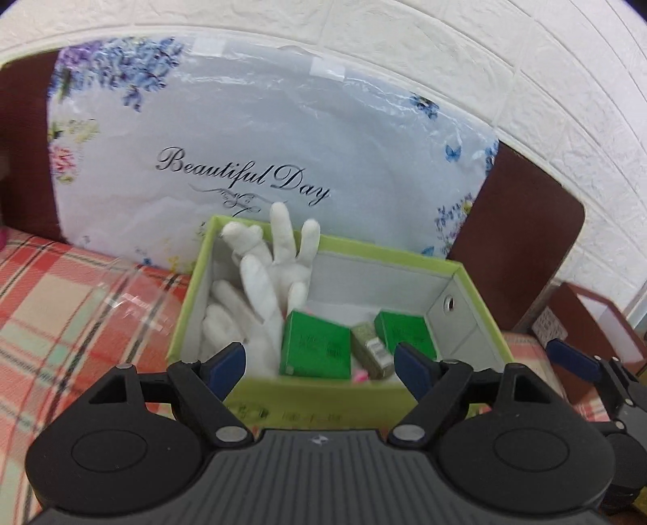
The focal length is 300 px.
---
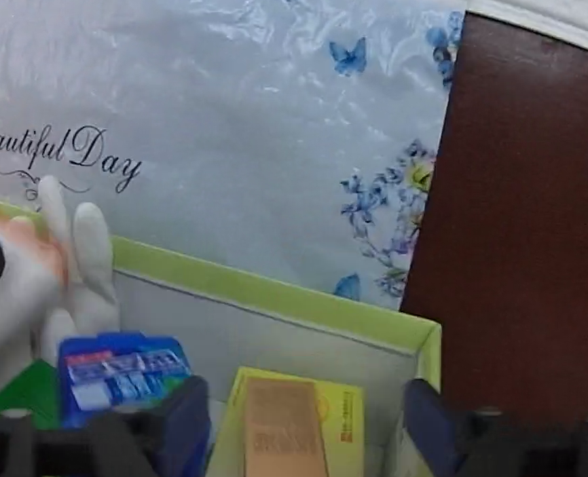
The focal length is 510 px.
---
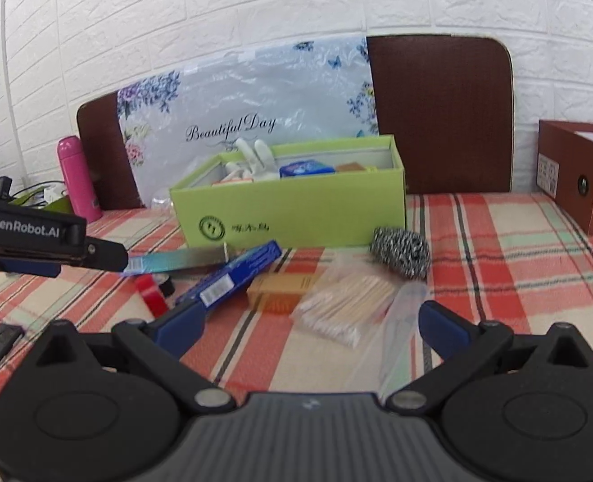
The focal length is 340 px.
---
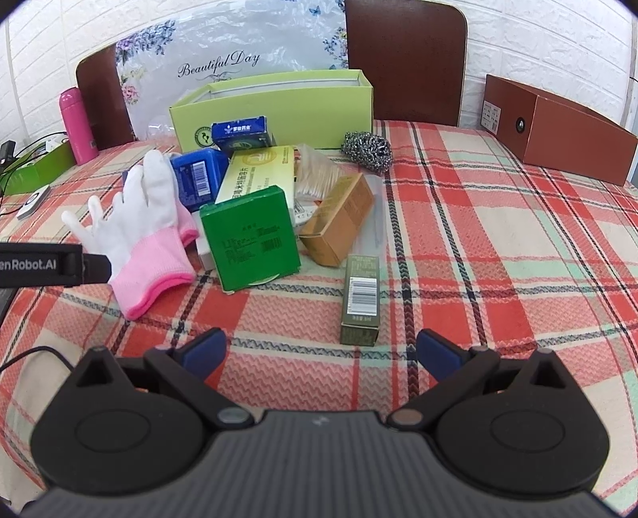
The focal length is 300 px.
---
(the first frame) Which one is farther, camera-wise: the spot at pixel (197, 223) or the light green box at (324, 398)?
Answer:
the spot at pixel (197, 223)
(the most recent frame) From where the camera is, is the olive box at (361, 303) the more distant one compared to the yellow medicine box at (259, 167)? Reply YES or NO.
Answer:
NO
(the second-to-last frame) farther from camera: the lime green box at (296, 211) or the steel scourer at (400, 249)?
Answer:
the lime green box
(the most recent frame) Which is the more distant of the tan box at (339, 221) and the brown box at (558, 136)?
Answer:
the brown box
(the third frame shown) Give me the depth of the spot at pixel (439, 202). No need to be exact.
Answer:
17 inches
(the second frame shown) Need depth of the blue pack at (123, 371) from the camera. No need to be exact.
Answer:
7 inches
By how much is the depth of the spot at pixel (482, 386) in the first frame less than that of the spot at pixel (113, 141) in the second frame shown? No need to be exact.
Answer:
7 inches
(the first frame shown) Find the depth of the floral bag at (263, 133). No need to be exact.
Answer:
10 inches
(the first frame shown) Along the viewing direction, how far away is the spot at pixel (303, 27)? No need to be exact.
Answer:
8 inches
